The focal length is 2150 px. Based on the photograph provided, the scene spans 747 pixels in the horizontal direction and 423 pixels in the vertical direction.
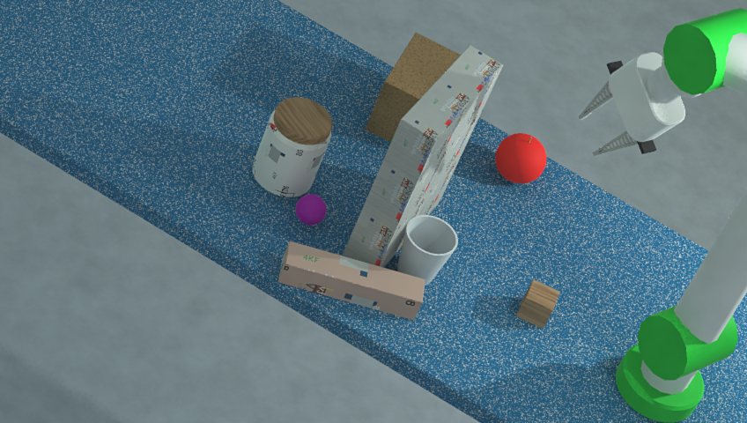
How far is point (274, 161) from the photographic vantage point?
116.41 inches

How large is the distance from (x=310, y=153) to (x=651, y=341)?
52.7 cm

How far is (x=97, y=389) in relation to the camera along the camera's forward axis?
143.30 inches

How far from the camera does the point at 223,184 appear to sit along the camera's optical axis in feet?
9.788

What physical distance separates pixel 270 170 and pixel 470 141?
0.372 metres

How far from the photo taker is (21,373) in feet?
11.859

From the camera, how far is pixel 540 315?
9.720 feet

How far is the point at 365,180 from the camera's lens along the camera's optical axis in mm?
3075

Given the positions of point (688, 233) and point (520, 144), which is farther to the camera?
point (688, 233)

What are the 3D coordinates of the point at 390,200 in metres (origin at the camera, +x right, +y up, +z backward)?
(0.023, 0.015, -2.847)

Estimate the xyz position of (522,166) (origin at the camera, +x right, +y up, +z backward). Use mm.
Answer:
(217, 65, -3120)

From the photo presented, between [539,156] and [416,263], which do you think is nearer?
[416,263]

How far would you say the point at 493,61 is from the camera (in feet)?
9.508

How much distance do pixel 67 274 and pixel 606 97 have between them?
1.276m

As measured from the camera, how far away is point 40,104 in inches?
117.47

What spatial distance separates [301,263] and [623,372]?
1.522 feet

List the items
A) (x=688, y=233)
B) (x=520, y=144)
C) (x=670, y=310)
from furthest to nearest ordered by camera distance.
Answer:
(x=688, y=233) → (x=520, y=144) → (x=670, y=310)
